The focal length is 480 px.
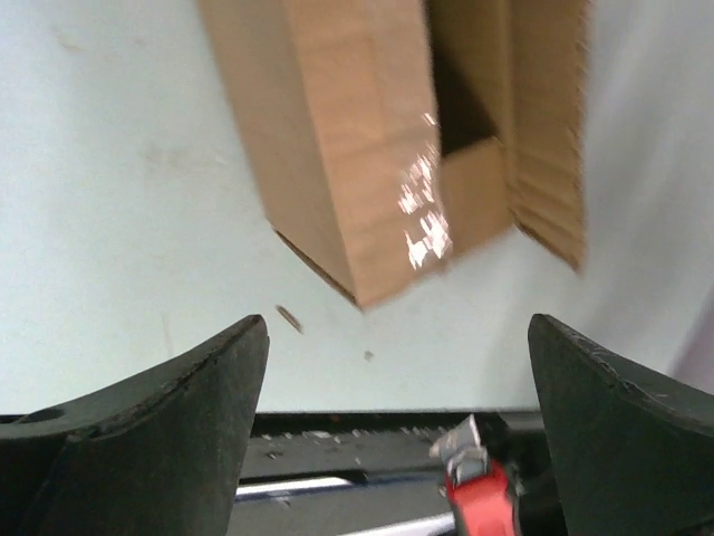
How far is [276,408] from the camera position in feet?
1.216

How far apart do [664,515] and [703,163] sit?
22.18 inches

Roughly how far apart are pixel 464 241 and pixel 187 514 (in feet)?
0.549

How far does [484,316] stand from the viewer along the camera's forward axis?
1.419 ft

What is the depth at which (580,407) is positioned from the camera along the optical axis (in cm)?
10.1

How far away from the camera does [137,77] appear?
0.820ft

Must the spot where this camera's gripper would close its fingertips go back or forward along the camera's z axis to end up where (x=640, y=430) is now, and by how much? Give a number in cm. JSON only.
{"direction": "back", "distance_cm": 7.4}

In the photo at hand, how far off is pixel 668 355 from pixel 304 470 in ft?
1.780

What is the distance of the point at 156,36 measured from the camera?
0.246 meters

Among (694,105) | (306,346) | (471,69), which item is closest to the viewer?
(471,69)

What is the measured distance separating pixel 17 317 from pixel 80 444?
9.80 inches

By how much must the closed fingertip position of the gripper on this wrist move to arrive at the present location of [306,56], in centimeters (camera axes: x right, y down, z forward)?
(-2.9, -8.7, 1.0)

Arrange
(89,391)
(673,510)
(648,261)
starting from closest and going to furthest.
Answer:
(673,510)
(89,391)
(648,261)

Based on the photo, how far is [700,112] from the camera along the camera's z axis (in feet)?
1.493

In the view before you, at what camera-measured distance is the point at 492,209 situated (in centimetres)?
23.0

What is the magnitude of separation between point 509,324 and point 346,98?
0.342 metres

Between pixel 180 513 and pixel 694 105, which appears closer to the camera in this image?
pixel 180 513

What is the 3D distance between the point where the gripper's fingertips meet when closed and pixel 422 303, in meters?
0.247

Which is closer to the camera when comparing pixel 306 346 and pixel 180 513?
pixel 180 513

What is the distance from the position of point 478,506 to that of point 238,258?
19.8 centimetres

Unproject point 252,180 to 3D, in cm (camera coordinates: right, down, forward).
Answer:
(-6.1, -5.2, 29.4)

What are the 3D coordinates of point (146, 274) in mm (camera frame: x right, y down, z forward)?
(-121, 4, 290)

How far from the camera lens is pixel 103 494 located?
0.072m

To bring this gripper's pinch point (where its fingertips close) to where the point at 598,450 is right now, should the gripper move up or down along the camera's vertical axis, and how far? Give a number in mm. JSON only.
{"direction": "down", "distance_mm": 19}

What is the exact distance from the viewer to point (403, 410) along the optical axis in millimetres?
435

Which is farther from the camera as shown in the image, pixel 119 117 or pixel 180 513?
pixel 119 117

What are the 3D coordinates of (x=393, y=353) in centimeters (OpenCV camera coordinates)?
(3.1, 7.1, 40.0)
